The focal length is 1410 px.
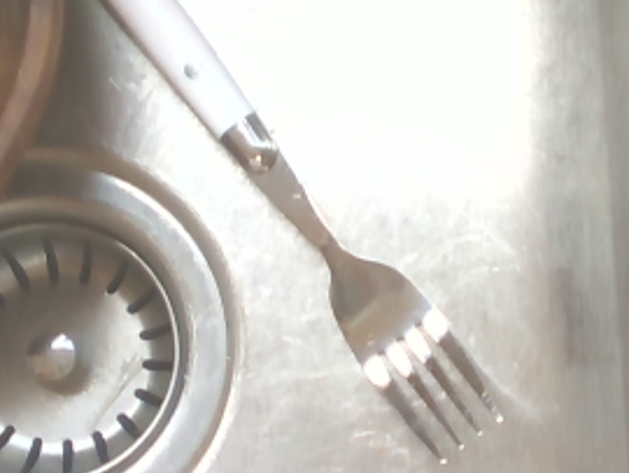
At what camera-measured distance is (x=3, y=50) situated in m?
0.409

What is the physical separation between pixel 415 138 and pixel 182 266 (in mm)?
78

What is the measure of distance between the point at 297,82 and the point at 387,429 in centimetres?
10.5

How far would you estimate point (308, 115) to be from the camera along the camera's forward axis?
415 mm

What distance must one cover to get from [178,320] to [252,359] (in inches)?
0.99

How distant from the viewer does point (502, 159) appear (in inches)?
16.13

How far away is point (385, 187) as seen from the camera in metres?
0.411

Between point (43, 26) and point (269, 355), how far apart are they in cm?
11.1

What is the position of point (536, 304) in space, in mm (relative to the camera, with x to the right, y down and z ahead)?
(64, 20, 405)

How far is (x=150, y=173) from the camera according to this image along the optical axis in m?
0.417

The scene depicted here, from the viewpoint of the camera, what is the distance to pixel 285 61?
0.417 meters

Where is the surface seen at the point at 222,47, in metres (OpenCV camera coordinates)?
(-0.027, -0.055, 0.418)

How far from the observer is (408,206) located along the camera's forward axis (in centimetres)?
41.1

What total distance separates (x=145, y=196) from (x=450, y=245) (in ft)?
0.296

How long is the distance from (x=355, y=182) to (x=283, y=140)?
24mm

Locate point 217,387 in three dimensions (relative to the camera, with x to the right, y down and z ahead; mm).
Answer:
(-28, 44, 411)

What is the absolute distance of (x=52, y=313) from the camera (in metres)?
0.420

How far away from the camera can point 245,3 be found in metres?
0.419
